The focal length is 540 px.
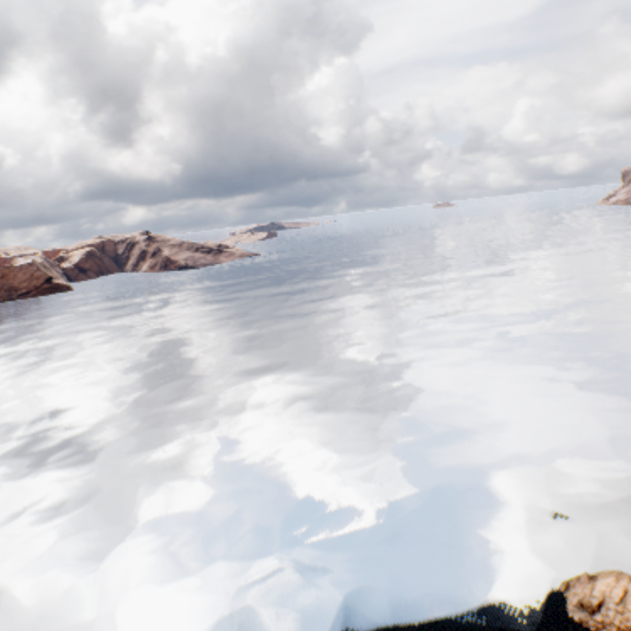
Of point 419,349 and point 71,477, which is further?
point 419,349

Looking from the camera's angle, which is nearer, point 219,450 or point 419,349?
point 219,450

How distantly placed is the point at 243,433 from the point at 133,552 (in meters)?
10.4

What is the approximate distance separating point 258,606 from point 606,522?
12.3m

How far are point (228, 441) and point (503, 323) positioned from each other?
92.2 feet

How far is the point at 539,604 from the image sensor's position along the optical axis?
1662 cm

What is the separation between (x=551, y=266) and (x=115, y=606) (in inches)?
2725

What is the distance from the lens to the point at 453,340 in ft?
145

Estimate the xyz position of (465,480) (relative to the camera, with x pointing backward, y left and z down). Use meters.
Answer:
(-23.49, -6.17, 6.79)

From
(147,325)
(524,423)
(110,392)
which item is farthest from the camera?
(147,325)

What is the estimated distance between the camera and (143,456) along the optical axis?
2907cm

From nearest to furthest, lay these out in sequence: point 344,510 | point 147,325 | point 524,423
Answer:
point 344,510
point 524,423
point 147,325

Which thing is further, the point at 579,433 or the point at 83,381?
the point at 83,381

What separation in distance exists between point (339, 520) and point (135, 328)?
4834 cm

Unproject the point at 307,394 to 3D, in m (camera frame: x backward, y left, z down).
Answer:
(-35.67, 0.63, 5.06)

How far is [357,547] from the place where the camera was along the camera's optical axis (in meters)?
20.0

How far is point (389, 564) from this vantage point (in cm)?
1894

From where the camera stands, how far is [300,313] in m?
61.8

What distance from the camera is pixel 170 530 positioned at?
22.1m

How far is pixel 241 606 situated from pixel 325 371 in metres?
23.1

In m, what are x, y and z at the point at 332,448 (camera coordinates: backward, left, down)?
(-27.72, -0.77, 6.56)

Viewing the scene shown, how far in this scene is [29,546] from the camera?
22065 mm

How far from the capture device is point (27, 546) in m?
22.1
